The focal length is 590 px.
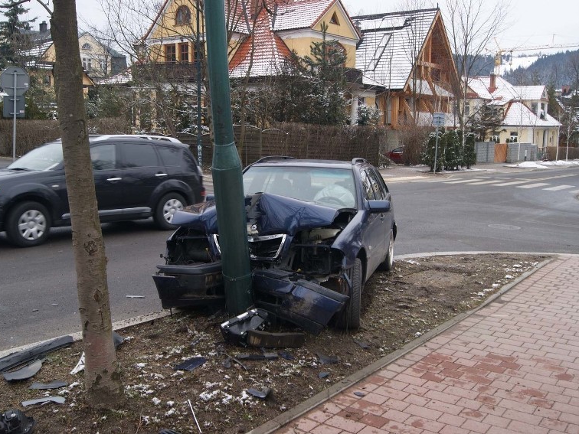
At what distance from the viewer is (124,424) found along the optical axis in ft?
11.9

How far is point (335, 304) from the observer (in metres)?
4.86

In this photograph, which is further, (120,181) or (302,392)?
(120,181)

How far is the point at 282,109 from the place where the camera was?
3011 cm

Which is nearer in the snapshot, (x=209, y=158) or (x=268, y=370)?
(x=268, y=370)

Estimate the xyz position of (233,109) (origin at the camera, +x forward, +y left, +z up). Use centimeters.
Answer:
(2782, 267, 509)

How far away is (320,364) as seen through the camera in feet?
15.9

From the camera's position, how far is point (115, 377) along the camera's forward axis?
3.79 m

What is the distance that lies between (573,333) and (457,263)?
3174 mm

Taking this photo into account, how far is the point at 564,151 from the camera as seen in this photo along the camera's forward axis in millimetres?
68165

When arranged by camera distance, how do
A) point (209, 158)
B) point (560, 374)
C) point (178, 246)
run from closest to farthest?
point (560, 374) → point (178, 246) → point (209, 158)

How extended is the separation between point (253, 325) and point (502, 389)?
2049mm

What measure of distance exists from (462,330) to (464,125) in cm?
4084

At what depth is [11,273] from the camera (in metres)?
7.96

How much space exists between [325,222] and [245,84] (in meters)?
16.0

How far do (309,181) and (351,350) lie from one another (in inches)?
91.4

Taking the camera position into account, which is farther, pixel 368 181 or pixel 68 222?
pixel 68 222

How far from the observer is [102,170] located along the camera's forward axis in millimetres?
10718

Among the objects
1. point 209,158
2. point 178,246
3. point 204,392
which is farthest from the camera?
point 209,158

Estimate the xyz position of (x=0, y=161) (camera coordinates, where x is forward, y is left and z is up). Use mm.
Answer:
(29518, 14525, 2770)

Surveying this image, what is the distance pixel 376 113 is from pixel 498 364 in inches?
1335

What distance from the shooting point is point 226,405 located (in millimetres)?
4015

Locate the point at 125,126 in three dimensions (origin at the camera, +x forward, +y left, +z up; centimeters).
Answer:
(2938, 823, 453)
